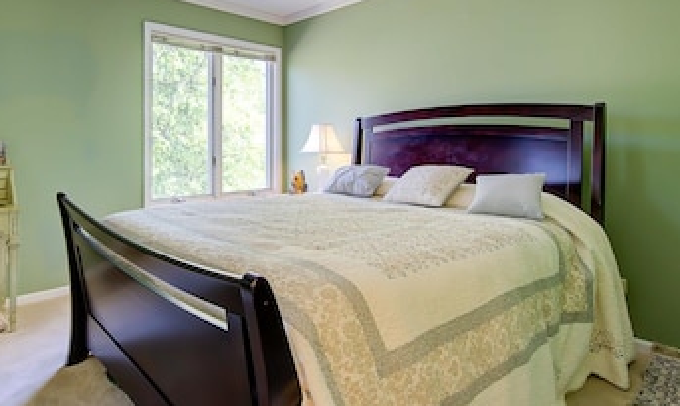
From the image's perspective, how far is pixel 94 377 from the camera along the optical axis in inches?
91.5

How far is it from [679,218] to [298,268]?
101 inches

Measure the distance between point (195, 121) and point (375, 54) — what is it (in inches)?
72.7

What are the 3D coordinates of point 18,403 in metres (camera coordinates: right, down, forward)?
(-1.56, 0.97, 2.05)

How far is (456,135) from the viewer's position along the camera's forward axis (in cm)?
363

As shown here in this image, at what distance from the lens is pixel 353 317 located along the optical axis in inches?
50.7

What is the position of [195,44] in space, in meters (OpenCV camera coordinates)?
(-1.43, -1.53, 4.30)

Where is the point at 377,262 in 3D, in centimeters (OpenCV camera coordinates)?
(11, 20, 159)

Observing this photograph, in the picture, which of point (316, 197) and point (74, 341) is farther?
point (316, 197)

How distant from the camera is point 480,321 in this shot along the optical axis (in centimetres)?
172

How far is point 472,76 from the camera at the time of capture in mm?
3751

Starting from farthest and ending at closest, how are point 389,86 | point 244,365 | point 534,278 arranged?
point 389,86 > point 534,278 > point 244,365

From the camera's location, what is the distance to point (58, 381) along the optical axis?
7.41ft

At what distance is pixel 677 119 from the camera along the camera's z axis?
9.68 ft

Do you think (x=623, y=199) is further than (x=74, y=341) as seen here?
Yes

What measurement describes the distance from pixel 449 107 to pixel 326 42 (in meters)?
1.71

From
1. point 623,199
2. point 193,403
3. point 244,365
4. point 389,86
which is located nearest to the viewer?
point 244,365

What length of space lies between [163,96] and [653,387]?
408cm

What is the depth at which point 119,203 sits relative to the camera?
3.84m

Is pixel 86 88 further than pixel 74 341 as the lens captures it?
Yes

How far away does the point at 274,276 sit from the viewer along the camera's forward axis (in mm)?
1371

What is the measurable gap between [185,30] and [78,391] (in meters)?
3.25

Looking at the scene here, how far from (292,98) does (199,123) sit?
1128mm
